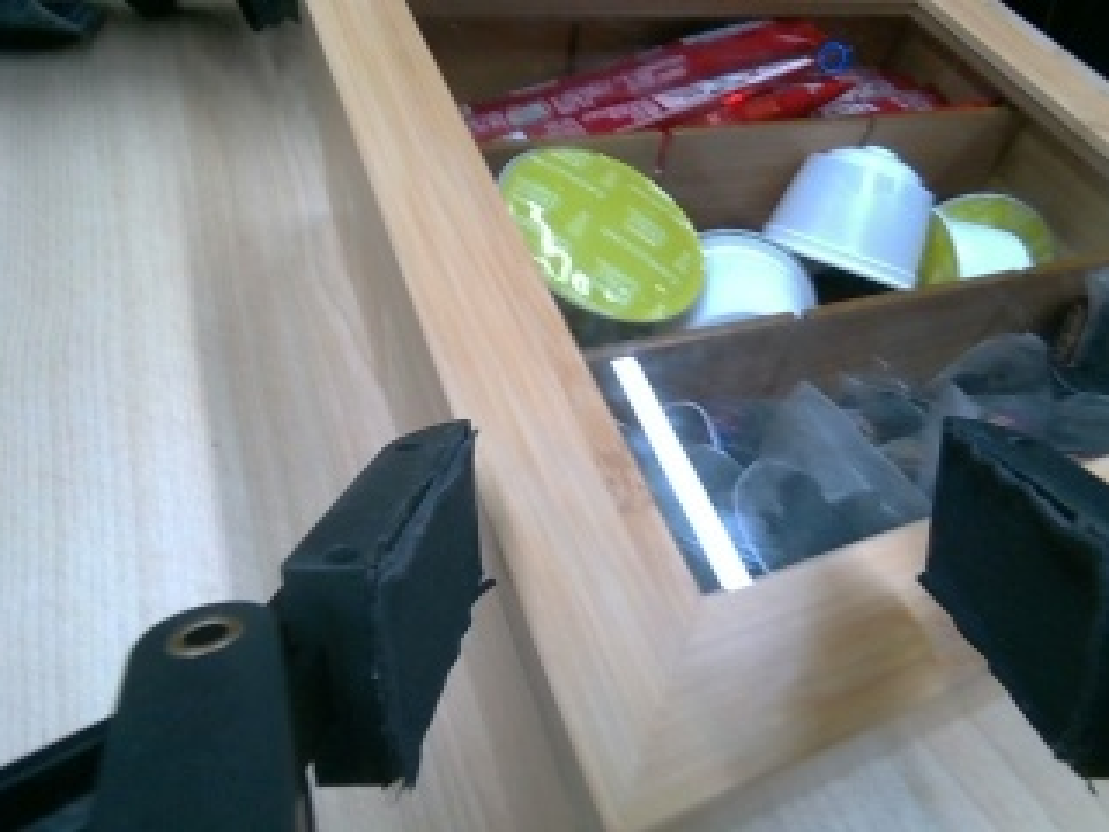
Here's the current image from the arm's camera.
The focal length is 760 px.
Range to the cup located at (854, 213)?
Answer:
About 20.2 cm
How wide is the cup located at (854, 213), so I know how far to open the claw?
Answer:
About 3.8 cm
need distance the cup located at (854, 213) to the lid located at (601, 223)
Answer:
About 7.2 cm
How much distance separates the camera from the lid located at (601, 223)?
Answer:
About 17.6 cm
